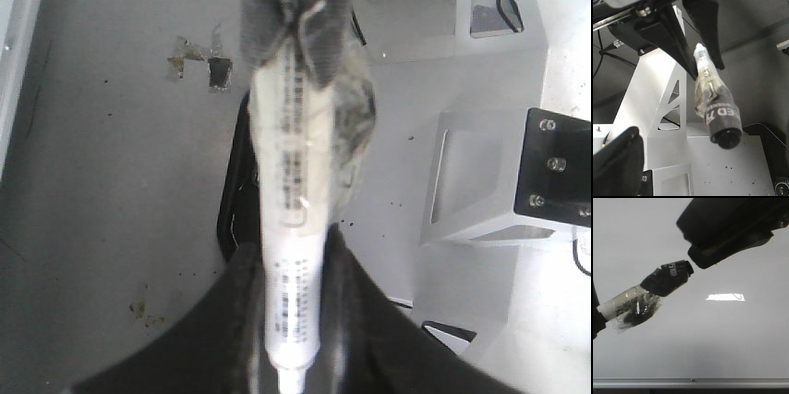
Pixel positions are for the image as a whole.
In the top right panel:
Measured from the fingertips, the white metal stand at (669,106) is 41.9 cm away.
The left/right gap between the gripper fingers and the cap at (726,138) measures 0.5 cm right.
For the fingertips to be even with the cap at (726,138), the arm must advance 0.9 cm.
